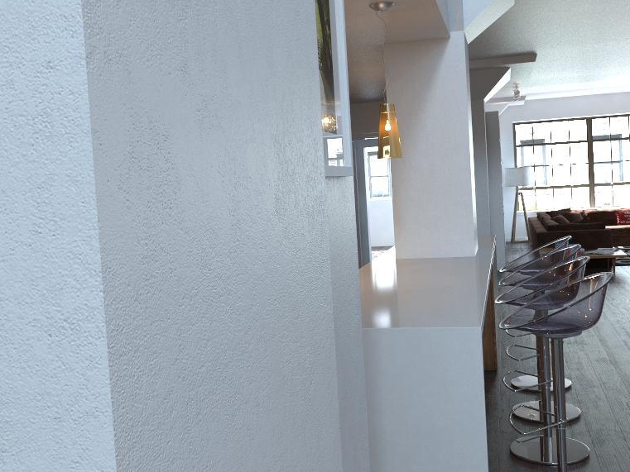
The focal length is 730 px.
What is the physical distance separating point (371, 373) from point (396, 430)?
0.84 feet

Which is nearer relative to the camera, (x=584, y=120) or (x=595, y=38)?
(x=595, y=38)

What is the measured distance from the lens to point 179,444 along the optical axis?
551 mm

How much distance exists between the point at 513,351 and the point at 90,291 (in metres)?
5.95

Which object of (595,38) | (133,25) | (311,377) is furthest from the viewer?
(595,38)

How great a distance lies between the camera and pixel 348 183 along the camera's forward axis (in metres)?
1.66

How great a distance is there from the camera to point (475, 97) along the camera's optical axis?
34.1 ft

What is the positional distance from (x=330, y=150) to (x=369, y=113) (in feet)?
27.0

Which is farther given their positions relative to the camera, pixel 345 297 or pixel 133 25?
pixel 345 297

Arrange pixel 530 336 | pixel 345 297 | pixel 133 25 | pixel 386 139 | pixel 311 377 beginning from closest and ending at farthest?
pixel 133 25 < pixel 311 377 < pixel 345 297 < pixel 386 139 < pixel 530 336

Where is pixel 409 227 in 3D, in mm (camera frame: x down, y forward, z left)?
(-64, 5617, -722)

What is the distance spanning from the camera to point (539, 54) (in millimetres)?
9504

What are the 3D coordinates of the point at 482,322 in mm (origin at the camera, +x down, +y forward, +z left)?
(362, 3069, -697)

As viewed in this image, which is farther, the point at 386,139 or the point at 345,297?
the point at 386,139

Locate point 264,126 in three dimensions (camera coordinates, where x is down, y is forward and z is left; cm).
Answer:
(-12, 78, 5)

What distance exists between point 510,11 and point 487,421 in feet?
12.5

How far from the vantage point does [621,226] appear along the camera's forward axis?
13.7m

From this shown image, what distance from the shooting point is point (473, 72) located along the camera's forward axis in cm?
1006

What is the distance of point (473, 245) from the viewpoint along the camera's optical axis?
5507 millimetres

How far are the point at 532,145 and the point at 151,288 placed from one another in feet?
53.2

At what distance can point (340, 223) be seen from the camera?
1570 mm

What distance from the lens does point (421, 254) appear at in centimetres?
561

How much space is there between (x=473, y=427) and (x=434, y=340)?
0.38 meters
